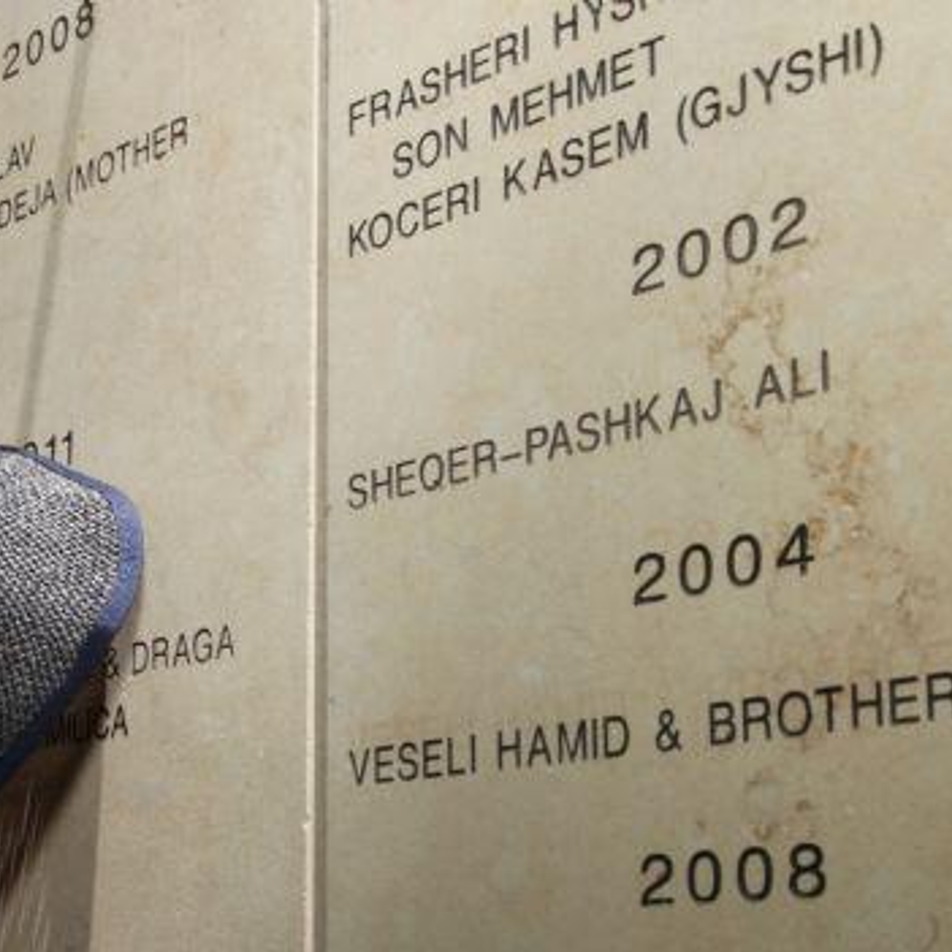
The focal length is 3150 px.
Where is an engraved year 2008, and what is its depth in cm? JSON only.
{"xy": [736, 877], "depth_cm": 138.2}
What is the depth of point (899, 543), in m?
1.35
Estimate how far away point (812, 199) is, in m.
1.40
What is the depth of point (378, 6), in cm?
162.1
